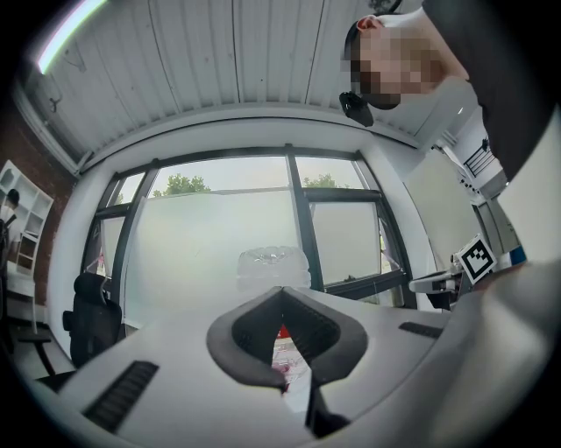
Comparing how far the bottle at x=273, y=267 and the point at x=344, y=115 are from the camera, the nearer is the bottle at x=273, y=267.
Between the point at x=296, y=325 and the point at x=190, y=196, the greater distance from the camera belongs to the point at x=190, y=196.
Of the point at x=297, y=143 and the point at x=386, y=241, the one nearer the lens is the point at x=386, y=241.
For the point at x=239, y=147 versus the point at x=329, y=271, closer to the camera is the point at x=329, y=271.
